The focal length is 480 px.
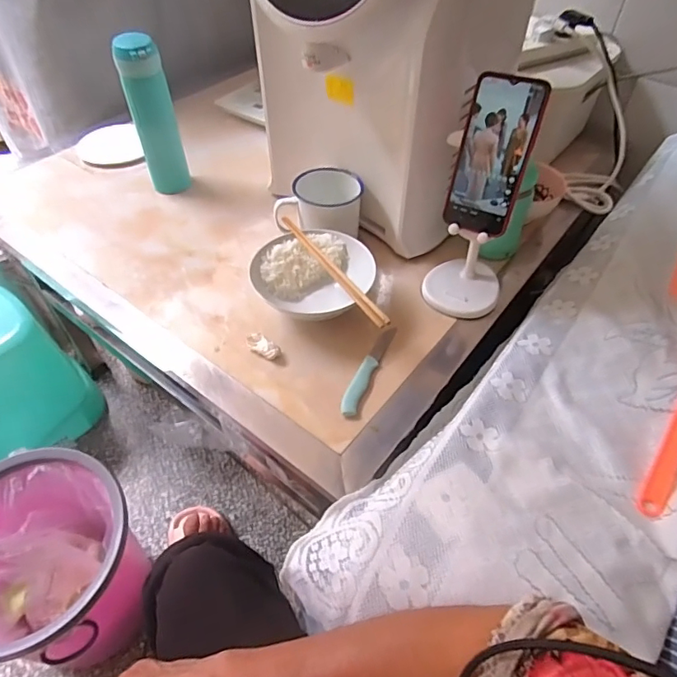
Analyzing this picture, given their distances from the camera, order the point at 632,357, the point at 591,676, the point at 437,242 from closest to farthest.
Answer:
the point at 591,676, the point at 632,357, the point at 437,242

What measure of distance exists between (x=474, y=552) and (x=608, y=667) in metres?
0.136

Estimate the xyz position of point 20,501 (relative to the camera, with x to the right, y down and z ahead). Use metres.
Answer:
(-0.476, 0.244, 0.723)

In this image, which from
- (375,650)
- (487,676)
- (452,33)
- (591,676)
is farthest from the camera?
(452,33)

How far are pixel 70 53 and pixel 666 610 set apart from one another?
4.148ft

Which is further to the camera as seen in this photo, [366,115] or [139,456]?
[139,456]

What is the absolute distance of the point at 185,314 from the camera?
0.627 m

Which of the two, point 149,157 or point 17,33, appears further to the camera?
point 17,33

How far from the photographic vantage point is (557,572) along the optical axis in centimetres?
39.2

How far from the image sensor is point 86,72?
100.2 cm

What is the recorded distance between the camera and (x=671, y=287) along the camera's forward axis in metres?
0.647

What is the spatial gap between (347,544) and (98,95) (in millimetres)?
1069

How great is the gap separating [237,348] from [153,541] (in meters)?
0.583

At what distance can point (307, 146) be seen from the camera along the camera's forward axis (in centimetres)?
69.8

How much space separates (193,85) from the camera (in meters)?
1.134

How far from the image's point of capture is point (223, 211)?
2.566 ft

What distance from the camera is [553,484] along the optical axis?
44.9 cm

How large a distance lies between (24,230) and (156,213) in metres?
0.205

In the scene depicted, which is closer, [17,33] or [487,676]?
[487,676]

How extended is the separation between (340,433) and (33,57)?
98.4 centimetres

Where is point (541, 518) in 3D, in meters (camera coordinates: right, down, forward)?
(0.179, 0.158, 0.426)

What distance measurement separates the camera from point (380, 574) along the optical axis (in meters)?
0.397

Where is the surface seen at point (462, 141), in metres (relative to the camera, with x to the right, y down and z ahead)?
(0.140, -0.222, 0.546)
